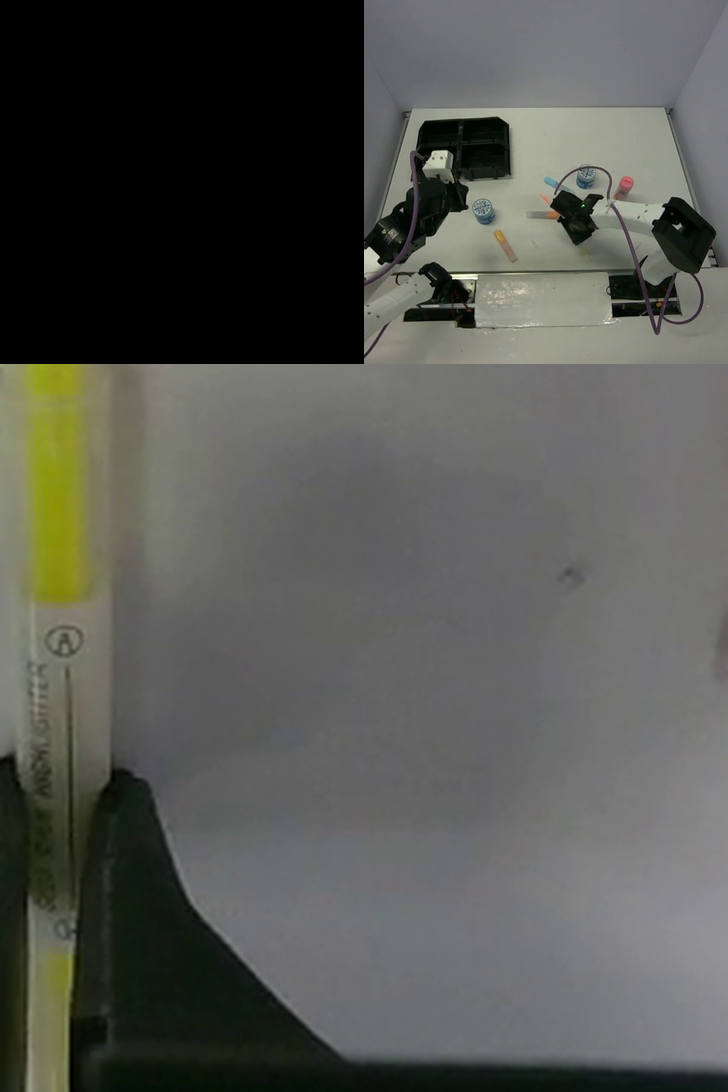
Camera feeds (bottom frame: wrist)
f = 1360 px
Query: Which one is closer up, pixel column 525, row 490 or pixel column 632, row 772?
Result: pixel column 525, row 490
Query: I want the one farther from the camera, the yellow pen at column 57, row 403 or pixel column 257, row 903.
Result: pixel column 257, row 903
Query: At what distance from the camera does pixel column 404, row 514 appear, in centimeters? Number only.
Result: 12.8
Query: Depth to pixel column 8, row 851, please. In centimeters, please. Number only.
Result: 11.6
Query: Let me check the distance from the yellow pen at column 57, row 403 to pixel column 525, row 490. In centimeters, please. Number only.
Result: 4.4
